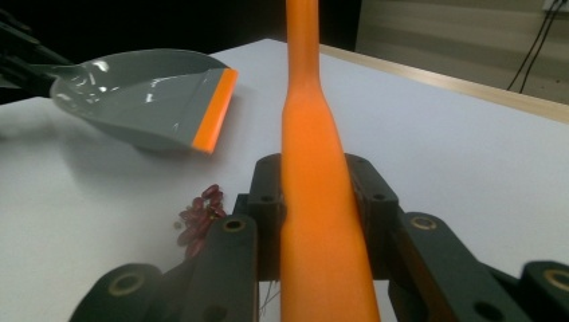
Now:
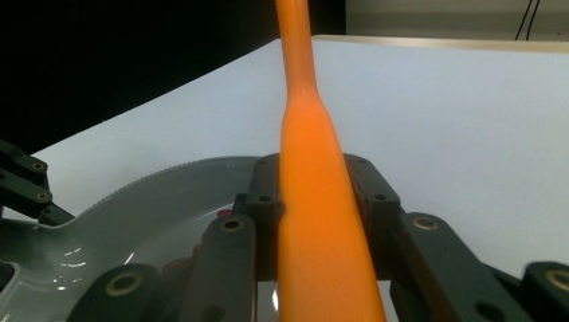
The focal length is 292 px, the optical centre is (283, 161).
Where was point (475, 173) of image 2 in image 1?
hidden
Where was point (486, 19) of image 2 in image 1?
[492, 54]
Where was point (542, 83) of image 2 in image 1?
[436, 117]
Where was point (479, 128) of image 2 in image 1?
[364, 141]
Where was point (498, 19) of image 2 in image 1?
[503, 56]
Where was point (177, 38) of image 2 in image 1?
[187, 20]
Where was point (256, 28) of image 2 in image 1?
[266, 24]
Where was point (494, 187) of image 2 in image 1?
hidden
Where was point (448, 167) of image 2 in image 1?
hidden
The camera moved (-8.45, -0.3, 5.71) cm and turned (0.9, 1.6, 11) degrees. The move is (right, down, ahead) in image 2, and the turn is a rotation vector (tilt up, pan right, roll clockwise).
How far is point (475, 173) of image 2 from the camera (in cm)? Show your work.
Same point in image 1: hidden, so can't triangulate
Depth ≈ 18.2 cm
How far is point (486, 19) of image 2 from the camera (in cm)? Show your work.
Same point in image 1: (492, 54)
Lens distortion: small
Without the rotation = (492, 54) rotated by (-0.9, -1.6, -11) degrees = (456, 25)
Parallax in x = 456 - 486 = -30 px
Pixels from centre = 456 - 283 = 173 px
Depth = (focal length * move right - pixels from centre * move ahead) / parallax = (292 * (-8.45) - 173 * 5.71) / (-30) = (-2467.4 - 987.83) / (-30) = -3455.23 / (-30) = 115.2 cm
